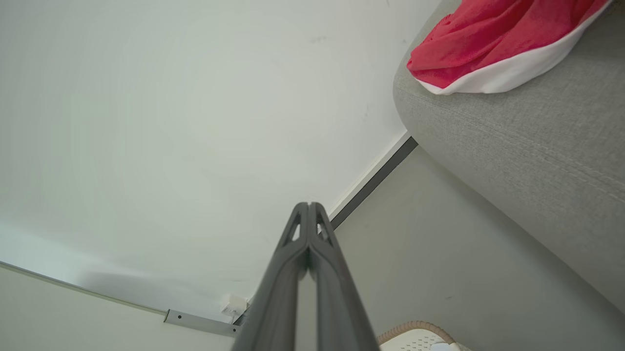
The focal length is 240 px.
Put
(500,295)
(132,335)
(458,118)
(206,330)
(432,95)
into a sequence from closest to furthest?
(458,118) < (432,95) < (500,295) < (132,335) < (206,330)

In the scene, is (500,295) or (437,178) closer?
(500,295)

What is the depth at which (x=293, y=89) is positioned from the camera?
616mm

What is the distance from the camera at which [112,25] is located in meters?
0.494

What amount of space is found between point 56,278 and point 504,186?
1371mm

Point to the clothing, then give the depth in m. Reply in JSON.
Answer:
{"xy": [493, 44], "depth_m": 0.190}

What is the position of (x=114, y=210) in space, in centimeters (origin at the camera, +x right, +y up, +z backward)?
(-62.9, -5.2, -74.8)

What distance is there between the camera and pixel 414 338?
37.7 cm

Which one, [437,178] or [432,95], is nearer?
[432,95]

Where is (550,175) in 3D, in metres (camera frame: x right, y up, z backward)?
(0.184, 0.014, -0.174)

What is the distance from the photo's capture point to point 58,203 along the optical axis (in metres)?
0.707

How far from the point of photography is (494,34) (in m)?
0.186

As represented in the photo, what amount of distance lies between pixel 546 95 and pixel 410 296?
1.592ft

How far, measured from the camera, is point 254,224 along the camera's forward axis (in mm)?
844

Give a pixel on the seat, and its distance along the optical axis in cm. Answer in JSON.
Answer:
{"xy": [527, 141], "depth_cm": 18.6}

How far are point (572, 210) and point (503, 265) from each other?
0.326m

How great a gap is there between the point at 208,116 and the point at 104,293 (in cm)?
89.9

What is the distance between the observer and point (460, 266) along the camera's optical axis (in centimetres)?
48.3

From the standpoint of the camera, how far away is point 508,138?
0.203 m
